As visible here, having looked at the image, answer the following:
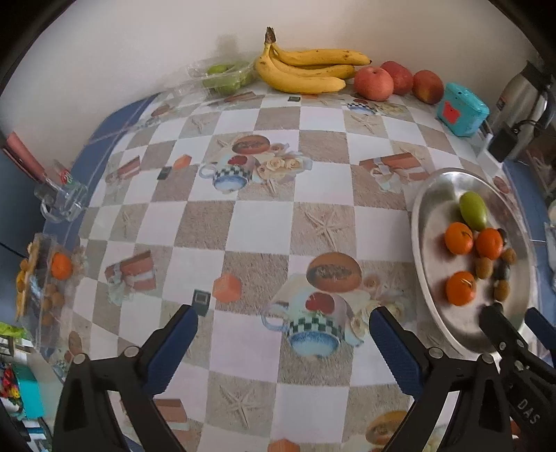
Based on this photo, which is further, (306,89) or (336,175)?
(306,89)

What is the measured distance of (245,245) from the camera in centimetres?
21.8

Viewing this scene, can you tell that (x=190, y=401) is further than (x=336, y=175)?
No

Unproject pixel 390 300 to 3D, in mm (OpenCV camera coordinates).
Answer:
(105, 54, 183)

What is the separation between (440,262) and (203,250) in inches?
10.34

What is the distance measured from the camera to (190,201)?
0.247m

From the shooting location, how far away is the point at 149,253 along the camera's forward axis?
22.6 centimetres

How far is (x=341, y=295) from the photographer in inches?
7.51

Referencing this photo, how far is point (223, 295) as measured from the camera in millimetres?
200

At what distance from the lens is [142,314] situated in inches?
7.80

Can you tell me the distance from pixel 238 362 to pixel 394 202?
23.8cm

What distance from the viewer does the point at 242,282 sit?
0.204 meters

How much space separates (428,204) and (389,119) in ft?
0.575

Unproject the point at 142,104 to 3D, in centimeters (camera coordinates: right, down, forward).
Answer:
(-38.4, -38.9, 40.0)

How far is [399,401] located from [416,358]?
5.90 inches

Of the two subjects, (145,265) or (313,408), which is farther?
(145,265)

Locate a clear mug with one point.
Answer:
[61, 200]

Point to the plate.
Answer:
[427, 289]

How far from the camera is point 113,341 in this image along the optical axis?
187 mm
